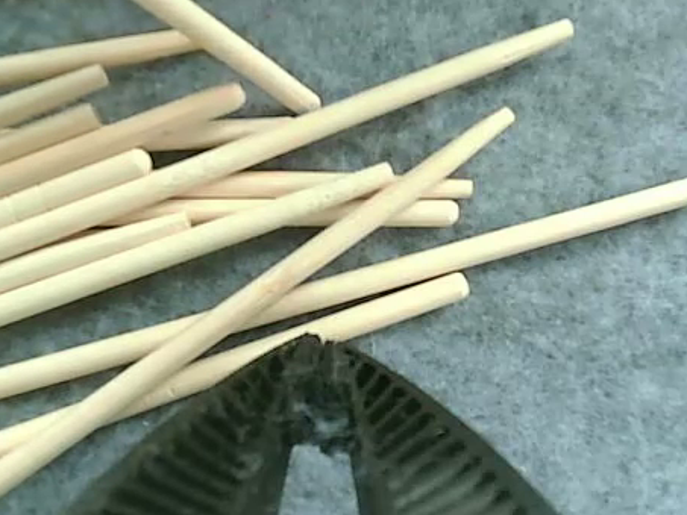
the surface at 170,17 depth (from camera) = 12.8 centimeters.
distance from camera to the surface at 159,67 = 14.4 centimeters.
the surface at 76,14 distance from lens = 14.4 centimeters.
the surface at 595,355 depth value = 14.4 centimeters.
